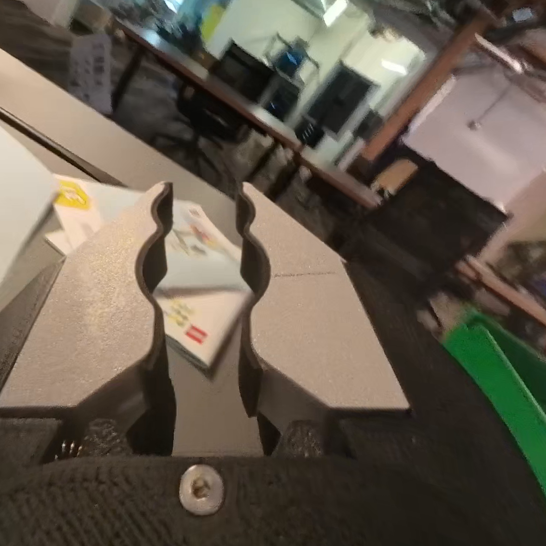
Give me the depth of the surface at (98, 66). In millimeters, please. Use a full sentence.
The surface at (98, 66) sits 1933 mm from the camera.

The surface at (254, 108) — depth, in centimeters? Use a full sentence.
The distance between the lens and the surface at (254, 108) is 240.4 cm.

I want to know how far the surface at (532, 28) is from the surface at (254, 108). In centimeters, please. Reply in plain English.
Straight-line distance, the surface at (532, 28) to the surface at (254, 108): 325.4 cm.

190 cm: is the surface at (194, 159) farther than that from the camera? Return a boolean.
True

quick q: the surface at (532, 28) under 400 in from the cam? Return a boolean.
True

